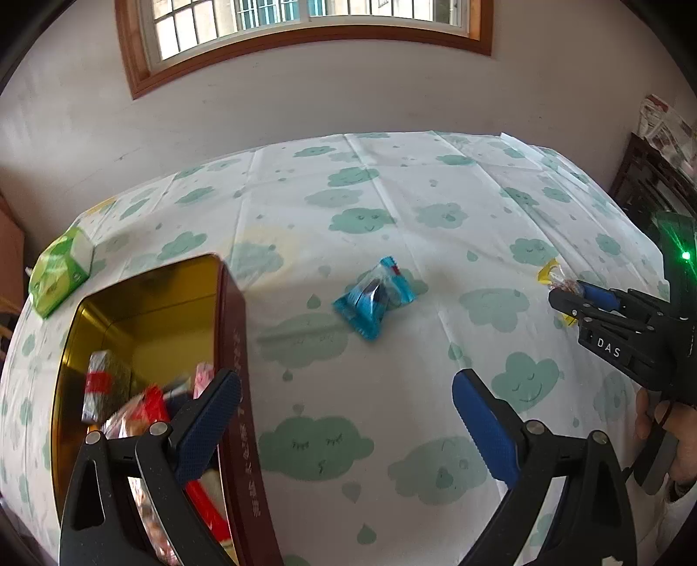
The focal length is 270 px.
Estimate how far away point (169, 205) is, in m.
0.333
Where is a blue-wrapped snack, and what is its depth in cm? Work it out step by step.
Position in the image: (383, 288)
Endpoints: (350, 323), (403, 276)
Span in pixels = √((403 - 350)² + (323 - 276)²) = 71 px
Real span ≈ 5.1 cm
Distance = focal length · real span / span in pixels = 270 · 5.1 / 71 = 19.4 cm
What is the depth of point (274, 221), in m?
0.279
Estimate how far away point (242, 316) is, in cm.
20.0
